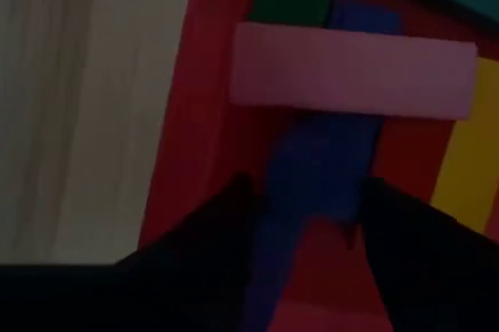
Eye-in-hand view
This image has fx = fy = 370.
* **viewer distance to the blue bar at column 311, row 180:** 110 millimeters.
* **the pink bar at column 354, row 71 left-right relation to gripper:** Right.
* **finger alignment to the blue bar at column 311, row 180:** Right by 0 millimeters, then up by 4 millimeters.
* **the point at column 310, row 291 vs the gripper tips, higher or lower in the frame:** Lower.
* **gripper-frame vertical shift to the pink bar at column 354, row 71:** Up by 35 millimeters.
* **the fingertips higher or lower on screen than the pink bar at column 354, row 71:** Lower.
